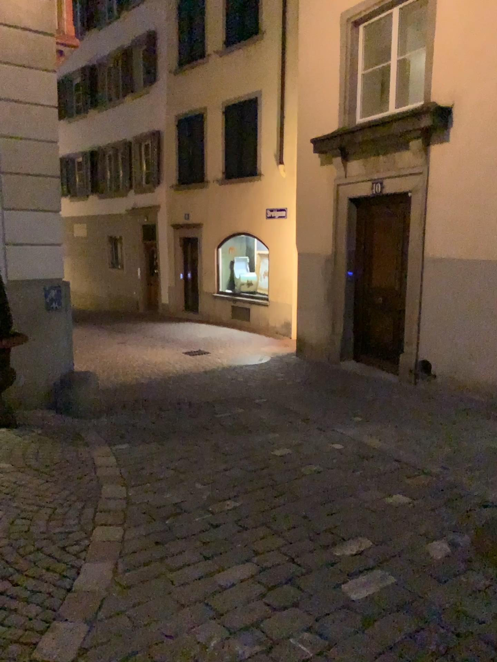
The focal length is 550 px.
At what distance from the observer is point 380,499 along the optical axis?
3330 mm

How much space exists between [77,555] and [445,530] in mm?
1890

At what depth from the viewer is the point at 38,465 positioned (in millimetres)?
3771

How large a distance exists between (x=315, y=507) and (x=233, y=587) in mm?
955

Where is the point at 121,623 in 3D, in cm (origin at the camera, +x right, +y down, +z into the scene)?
(-49, 117, 214)

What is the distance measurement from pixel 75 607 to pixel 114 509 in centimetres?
95

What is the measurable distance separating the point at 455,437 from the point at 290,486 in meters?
1.74

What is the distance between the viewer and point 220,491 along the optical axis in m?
3.48

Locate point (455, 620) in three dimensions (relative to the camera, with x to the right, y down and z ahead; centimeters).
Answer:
(81, 116, 215)

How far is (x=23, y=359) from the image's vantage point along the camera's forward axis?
15.7 feet

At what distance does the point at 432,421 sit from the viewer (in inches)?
195

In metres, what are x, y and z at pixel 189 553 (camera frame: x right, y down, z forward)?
(-0.29, 1.12, 2.69)

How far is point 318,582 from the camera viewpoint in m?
2.42

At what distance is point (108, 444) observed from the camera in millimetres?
4371

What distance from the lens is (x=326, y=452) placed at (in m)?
4.19

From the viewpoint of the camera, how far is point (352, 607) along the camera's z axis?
2232mm
